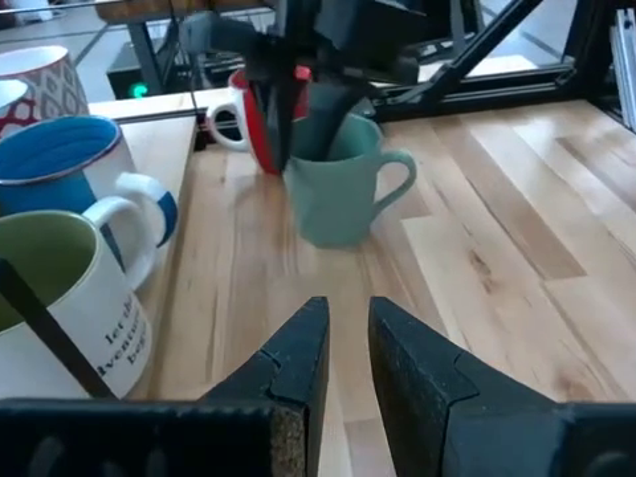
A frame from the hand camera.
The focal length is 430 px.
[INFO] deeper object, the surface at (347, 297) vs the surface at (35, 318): The surface at (347, 297).
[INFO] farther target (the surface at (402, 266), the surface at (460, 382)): The surface at (402, 266).
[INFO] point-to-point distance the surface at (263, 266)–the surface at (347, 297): 8.4 centimetres.
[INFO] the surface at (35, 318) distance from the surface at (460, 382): 15.5 centimetres.
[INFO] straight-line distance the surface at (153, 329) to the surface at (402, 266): 20.7 centimetres.
